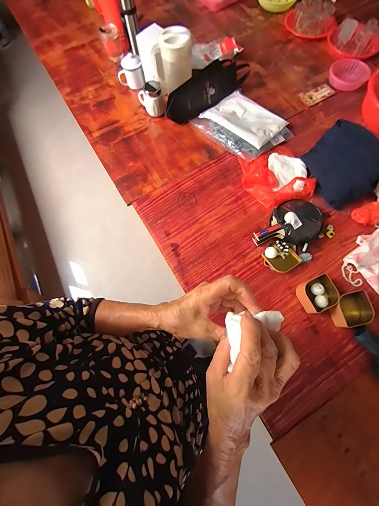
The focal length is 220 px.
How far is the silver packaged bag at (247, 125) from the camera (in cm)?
91.9
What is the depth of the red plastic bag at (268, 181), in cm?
84.1
